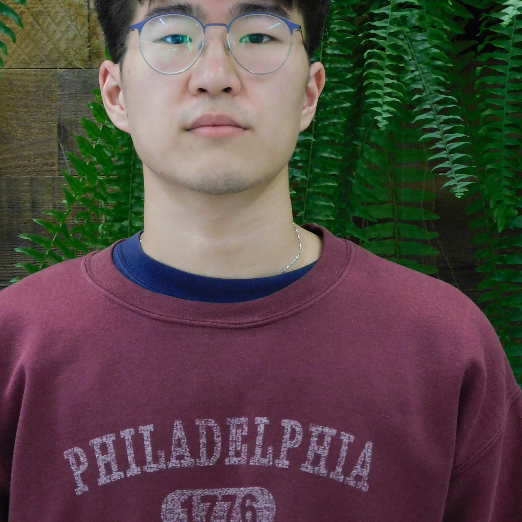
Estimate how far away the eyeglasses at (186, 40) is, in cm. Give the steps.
Endpoints: (130, 28), (300, 28)
Physical size ≈ 14.2 cm
Size in pixels = 300 − 130 = 170 px
Focal length ≈ 1800 px
Depth = focal length × physical size ÷ size in pixels = 1800 × 14.2 ÷ 170 = 150.4 cm
